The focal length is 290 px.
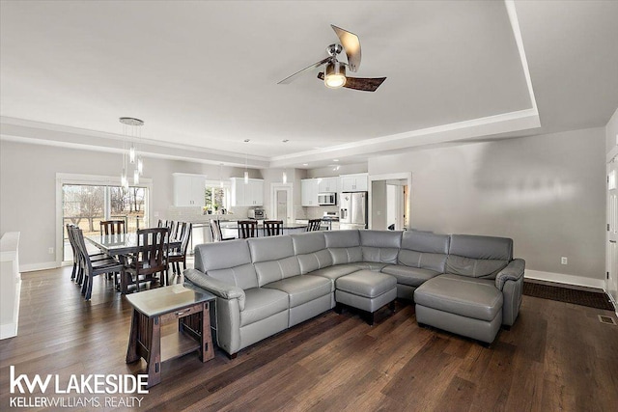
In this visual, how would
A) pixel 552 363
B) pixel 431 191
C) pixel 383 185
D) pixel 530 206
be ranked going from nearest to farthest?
1. pixel 552 363
2. pixel 530 206
3. pixel 431 191
4. pixel 383 185

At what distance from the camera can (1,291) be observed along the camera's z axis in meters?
2.90

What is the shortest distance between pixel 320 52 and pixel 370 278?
255 cm

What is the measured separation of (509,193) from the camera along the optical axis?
5262 mm

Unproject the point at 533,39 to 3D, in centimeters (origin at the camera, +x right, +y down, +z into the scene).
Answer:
(161, -120, 205)

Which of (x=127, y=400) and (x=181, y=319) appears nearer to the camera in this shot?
(x=127, y=400)

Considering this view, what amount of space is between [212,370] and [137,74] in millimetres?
3114

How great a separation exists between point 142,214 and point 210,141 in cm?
266

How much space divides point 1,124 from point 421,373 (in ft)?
23.1

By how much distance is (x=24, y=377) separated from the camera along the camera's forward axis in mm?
2271

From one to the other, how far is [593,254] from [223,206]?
8.53 metres

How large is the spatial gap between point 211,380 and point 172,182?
20.9ft

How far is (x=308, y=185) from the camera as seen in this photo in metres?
9.59

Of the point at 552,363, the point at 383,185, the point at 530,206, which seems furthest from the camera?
the point at 383,185

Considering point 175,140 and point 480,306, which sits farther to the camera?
point 175,140

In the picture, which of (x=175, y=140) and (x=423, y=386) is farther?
(x=175, y=140)

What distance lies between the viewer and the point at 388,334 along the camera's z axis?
3029 millimetres

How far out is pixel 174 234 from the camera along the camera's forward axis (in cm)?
552

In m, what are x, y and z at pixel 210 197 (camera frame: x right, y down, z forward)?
(-3.02, -0.27, 8.82)

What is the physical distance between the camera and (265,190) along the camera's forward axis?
31.4 ft

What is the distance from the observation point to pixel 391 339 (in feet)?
9.58

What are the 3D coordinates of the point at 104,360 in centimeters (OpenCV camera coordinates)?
(-181, 137, 253)

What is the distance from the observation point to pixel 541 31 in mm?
1959
